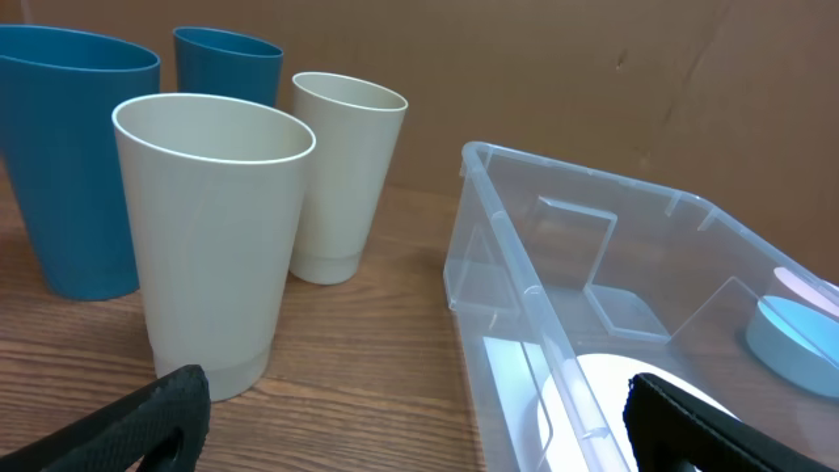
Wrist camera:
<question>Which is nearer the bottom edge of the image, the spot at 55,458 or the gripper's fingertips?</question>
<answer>the spot at 55,458</answer>
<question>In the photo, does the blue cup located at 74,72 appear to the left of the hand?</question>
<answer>yes</answer>
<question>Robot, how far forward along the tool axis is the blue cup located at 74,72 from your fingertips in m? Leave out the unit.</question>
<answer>0.166</answer>
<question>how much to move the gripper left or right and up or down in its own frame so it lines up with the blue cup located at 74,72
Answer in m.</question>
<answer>0.182 to the left / 0.053 up</answer>
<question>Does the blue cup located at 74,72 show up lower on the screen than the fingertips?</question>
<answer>no</answer>
